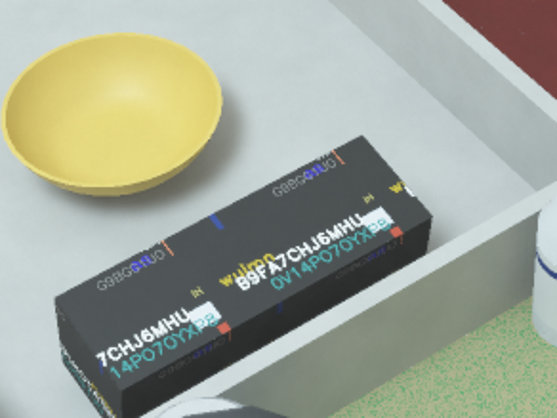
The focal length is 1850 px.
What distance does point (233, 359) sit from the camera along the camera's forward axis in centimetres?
104.3

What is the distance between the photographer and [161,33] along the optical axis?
1.285 meters

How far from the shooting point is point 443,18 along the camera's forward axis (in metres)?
1.171

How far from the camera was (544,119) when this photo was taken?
1.113 meters

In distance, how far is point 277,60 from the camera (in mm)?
1260

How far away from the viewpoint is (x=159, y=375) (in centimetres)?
100.3

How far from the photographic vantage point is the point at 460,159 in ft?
3.892
